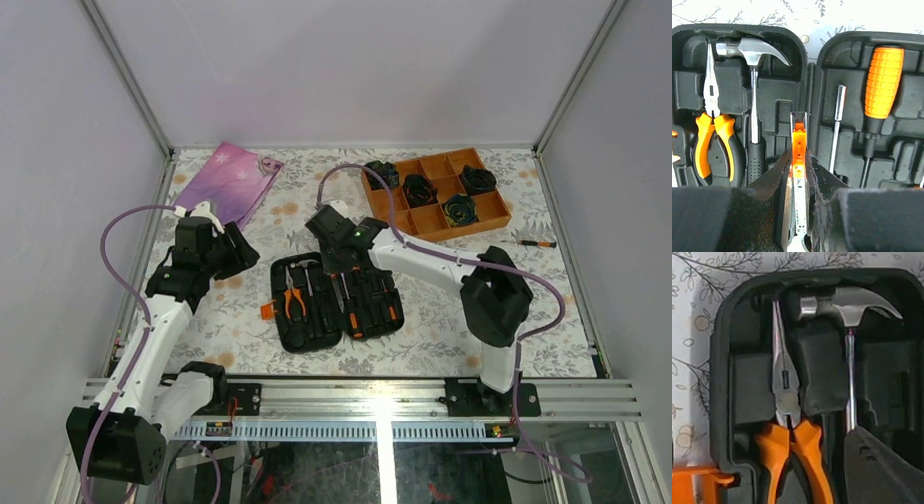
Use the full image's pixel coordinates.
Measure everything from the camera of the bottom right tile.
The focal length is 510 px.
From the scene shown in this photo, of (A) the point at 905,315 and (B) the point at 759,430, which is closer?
(B) the point at 759,430

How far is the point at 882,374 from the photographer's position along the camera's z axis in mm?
322

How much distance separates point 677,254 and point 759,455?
12.4 centimetres

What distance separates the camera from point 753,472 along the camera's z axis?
0.281 m

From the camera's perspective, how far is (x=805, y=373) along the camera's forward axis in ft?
0.973

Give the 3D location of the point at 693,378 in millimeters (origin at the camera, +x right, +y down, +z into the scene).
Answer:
(-61, 0, 291)

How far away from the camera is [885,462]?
4.41 inches

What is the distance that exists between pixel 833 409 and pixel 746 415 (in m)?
0.057

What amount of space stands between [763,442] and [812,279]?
0.315ft

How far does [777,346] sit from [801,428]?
0.050 meters

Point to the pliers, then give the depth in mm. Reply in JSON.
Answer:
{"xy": [792, 454], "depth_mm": 303}

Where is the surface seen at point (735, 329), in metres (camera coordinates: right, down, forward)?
(-0.036, -0.027, 0.282)

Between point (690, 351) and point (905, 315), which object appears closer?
point (690, 351)

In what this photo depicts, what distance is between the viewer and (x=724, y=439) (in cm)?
27.1

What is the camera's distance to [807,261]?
319 mm

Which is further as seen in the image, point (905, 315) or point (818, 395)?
point (905, 315)

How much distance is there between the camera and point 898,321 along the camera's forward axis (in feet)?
1.073

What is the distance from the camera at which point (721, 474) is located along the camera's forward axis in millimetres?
276
